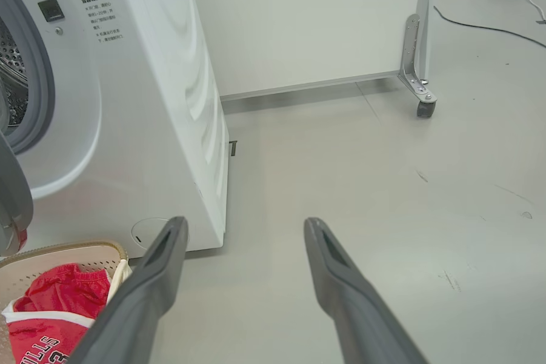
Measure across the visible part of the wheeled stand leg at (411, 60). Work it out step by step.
True span ≈ 25.0 cm
Edge pixels: (405, 29), (423, 117)
Span in the image = √((423 - 405)² + (117 - 29)²) = 90 px
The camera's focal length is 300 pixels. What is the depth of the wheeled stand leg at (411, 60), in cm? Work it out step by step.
Depth = focal length × true span / span in the image = 300 × 25.0 / 90 = 83.3 cm
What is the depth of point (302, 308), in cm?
49.0
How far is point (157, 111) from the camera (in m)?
0.38
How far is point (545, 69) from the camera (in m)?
0.88
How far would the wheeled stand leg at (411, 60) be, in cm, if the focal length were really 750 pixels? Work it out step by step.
Depth = focal length × true span / span in the image = 750 × 25.0 / 90 = 208.3 cm
